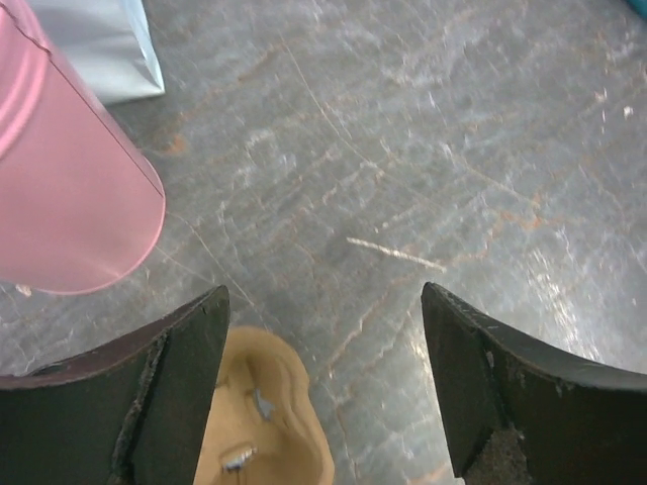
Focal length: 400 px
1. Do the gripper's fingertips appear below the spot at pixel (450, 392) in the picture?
No.
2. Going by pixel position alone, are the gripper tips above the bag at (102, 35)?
No.
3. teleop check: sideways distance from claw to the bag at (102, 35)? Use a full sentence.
Centering the tool tip on the bag at (102, 35) calls for a sideways translation of 12.2 cm to the left.
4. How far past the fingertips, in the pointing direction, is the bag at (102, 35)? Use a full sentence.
The gripper's remaining advance to be level with the bag at (102, 35) is 14.5 cm.
